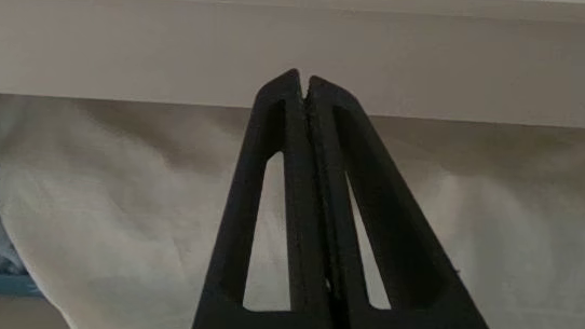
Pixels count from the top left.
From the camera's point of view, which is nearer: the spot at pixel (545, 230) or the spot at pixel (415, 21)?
The spot at pixel (415, 21)

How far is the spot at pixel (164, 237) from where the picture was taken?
Approximately 0.743 m

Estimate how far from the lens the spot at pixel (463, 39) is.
Approximately 0.443 m

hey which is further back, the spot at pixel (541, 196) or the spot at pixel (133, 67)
The spot at pixel (541, 196)

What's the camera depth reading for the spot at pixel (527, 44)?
Approximately 0.444 m

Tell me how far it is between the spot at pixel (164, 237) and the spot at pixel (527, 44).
Approximately 0.437 m

